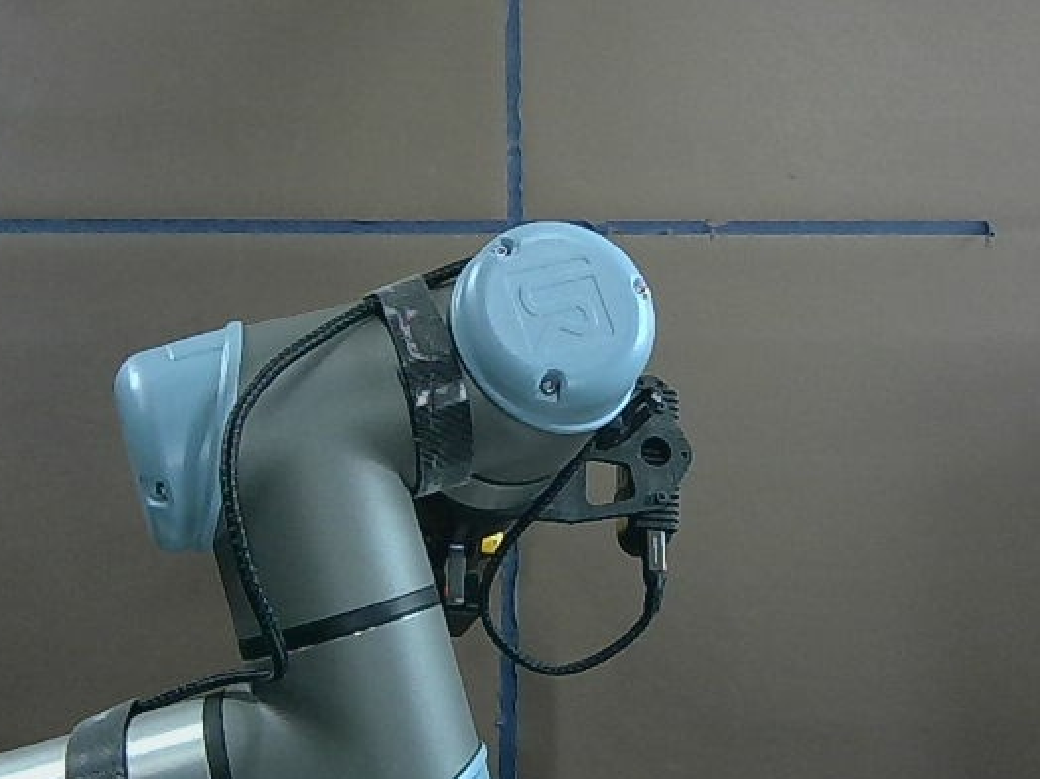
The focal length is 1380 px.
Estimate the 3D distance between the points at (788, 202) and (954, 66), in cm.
16.0
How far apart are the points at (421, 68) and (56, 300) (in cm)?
28.6
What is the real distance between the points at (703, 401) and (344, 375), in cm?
40.5
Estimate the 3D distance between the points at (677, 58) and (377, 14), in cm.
21.0
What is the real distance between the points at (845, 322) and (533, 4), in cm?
31.3
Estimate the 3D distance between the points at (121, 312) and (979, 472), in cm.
54.5
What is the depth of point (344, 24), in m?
0.952
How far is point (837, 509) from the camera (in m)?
0.833
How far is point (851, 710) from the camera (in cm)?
79.1
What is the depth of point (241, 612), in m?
0.492
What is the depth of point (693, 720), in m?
0.790
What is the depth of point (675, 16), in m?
0.961
